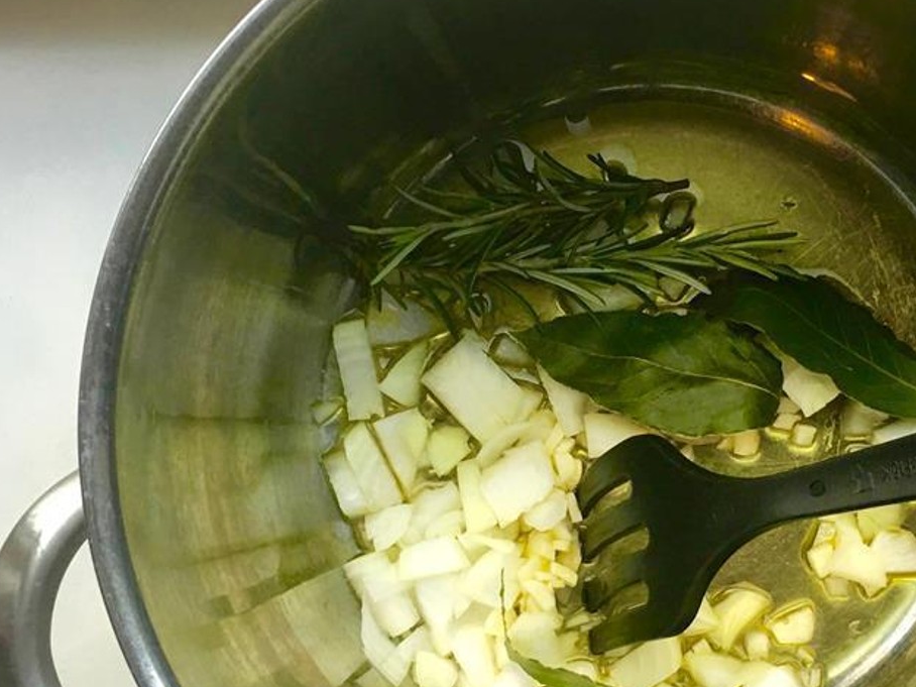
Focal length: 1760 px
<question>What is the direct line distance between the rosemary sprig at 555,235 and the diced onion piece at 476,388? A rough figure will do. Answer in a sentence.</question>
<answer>The direct distance between the rosemary sprig at 555,235 and the diced onion piece at 476,388 works out to 2 in.</answer>
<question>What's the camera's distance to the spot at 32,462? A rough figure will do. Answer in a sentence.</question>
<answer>From the lens, the spot at 32,462 is about 19 in away.</answer>
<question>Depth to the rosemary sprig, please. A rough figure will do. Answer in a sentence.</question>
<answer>From the viewpoint of this photo, the rosemary sprig is 19 in away.</answer>
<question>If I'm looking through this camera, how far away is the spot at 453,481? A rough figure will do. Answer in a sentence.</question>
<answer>Looking through the camera, the spot at 453,481 is about 19 in away.</answer>
